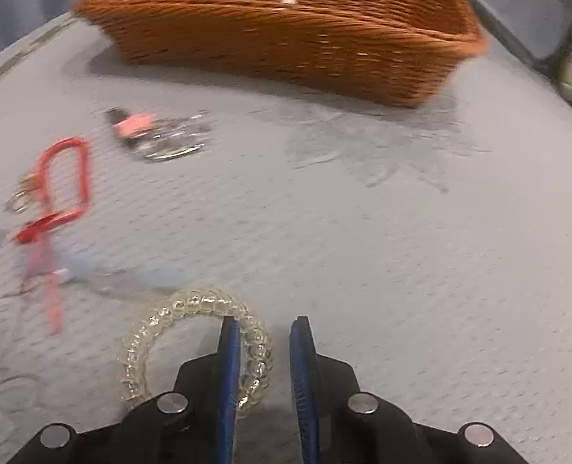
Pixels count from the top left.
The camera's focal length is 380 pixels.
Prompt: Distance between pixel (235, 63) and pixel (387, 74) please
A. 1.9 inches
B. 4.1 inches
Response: B.

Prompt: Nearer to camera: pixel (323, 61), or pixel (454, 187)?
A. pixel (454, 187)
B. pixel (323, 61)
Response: A.

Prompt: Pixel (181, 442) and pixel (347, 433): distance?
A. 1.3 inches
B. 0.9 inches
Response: A.

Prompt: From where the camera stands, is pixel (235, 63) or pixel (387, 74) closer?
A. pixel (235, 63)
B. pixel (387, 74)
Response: B.

